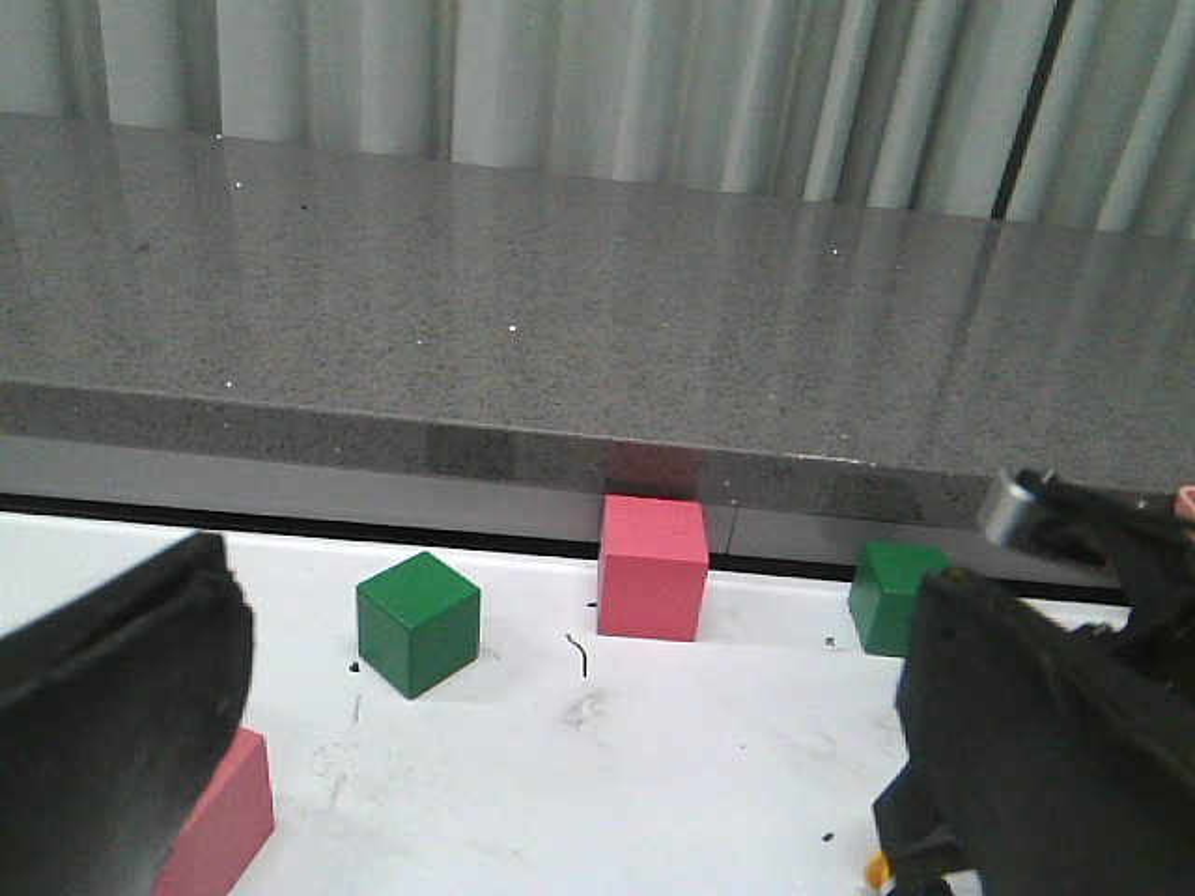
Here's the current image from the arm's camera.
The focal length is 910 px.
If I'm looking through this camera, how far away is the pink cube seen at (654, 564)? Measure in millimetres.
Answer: 516 mm
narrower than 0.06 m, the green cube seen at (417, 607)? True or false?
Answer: false
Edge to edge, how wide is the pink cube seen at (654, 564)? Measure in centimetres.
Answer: 6.1 cm
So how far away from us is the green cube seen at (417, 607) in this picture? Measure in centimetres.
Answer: 47.7 cm
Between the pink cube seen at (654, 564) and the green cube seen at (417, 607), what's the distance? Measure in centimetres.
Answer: 13.2 cm
